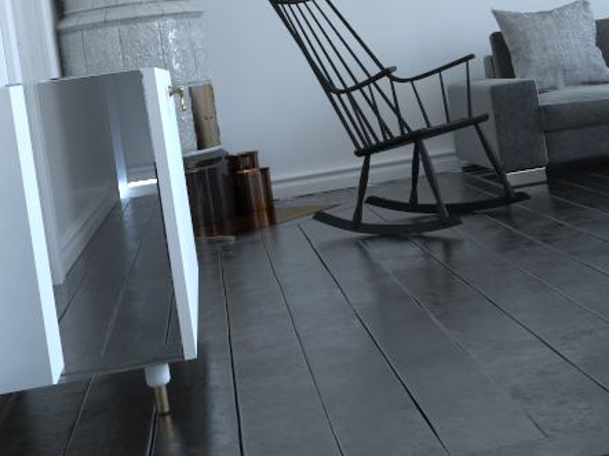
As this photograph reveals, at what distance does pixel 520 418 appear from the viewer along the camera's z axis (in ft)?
7.36

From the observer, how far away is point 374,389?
260 centimetres

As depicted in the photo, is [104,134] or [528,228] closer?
[104,134]

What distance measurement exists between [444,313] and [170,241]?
905 mm

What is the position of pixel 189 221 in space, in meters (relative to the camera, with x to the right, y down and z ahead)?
(-0.33, -0.02, 3.57)

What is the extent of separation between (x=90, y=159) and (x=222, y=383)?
64cm

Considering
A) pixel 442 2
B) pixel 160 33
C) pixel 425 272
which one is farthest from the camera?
pixel 442 2

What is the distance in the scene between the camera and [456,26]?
21.5ft

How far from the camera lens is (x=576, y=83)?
233 inches

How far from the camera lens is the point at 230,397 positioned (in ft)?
8.98

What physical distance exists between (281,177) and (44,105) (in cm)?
405

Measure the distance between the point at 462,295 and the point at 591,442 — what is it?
4.46ft

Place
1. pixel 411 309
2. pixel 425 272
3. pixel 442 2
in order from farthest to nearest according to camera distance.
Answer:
pixel 442 2, pixel 425 272, pixel 411 309

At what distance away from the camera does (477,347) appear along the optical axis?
2.79 m

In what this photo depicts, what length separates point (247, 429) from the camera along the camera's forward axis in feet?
8.13

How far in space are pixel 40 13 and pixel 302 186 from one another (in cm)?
182

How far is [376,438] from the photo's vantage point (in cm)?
227

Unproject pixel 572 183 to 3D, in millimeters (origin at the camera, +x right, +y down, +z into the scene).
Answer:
(1188, -190, 5323)

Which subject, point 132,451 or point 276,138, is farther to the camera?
point 276,138

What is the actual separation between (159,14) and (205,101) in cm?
58

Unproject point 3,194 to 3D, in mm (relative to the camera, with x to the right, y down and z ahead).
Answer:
(-602, -72, 2540)

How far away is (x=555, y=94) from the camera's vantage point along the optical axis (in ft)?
18.4
